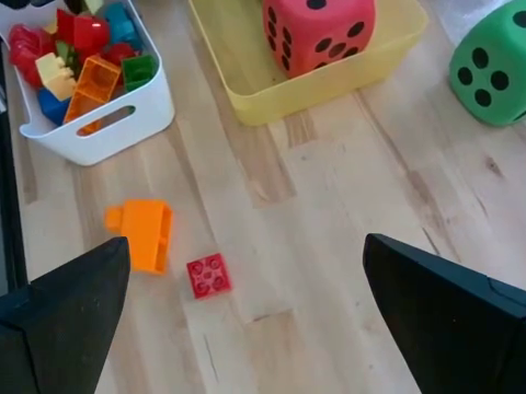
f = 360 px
[INFO] the red die at 319,31 approach depth from the fingertips (millimeters): 239
[INFO] the green block at 512,64 ahead of fingertips along the approach axis (millimeters): 197
[INFO] L/R of the red die at 319,31 w.r.t. gripper: right
[INFO] the green block at 512,64 left/right from fingers (millimeters; count right as positive): +214
